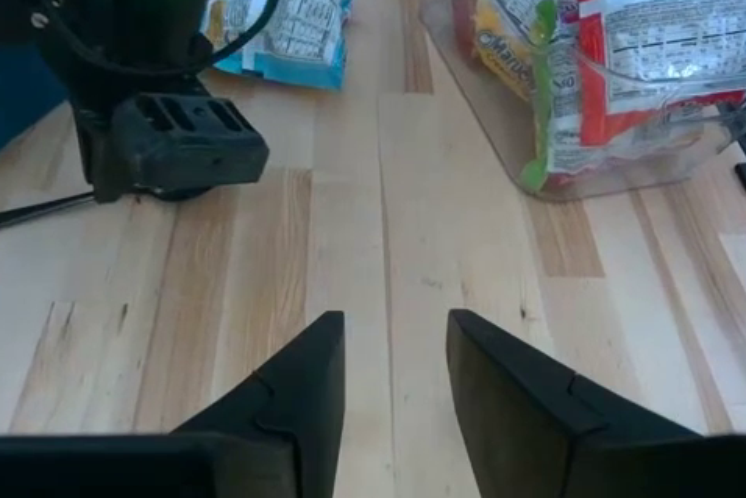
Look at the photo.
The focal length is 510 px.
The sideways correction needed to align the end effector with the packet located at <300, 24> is 5.1 cm left.
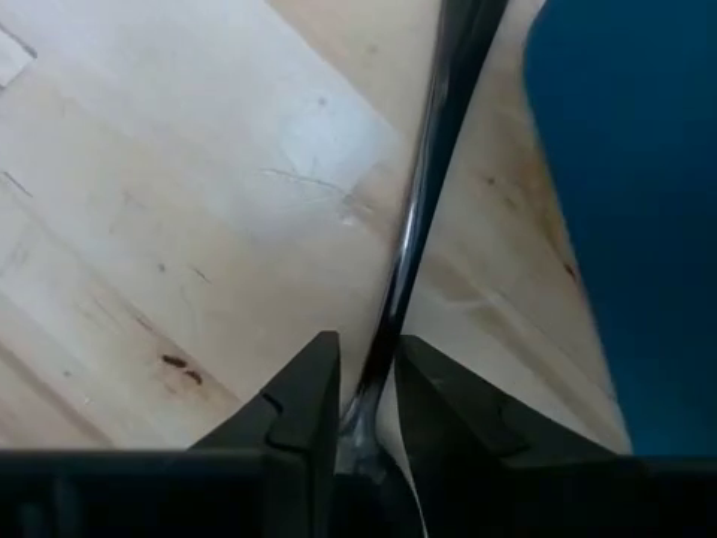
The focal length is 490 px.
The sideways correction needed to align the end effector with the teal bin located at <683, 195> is 7.6 cm right.
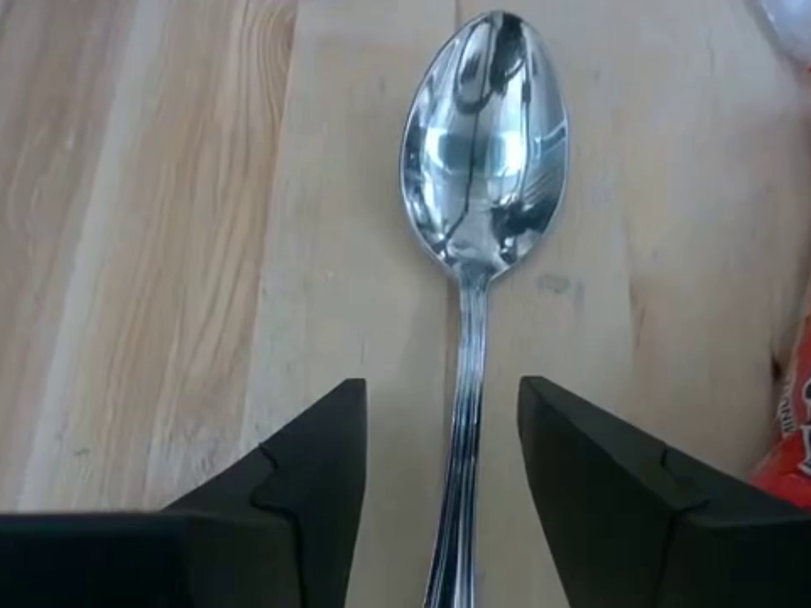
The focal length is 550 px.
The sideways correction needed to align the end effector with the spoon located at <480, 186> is 0.7 cm right.
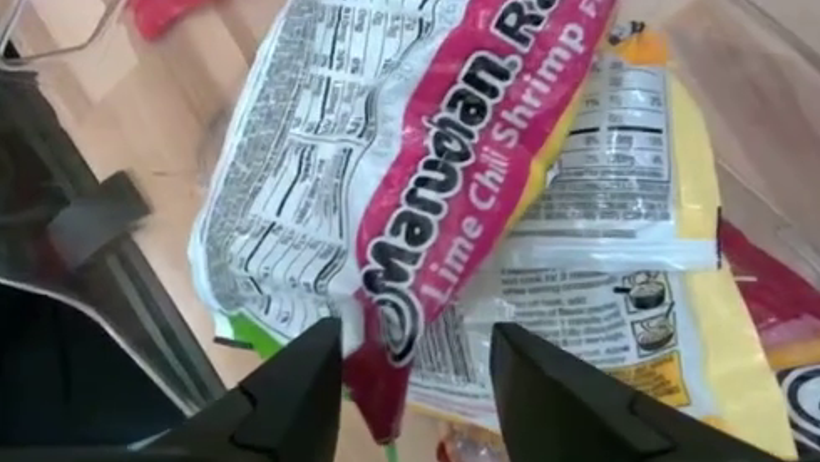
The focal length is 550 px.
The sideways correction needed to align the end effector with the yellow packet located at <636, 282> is 5.0 cm right.
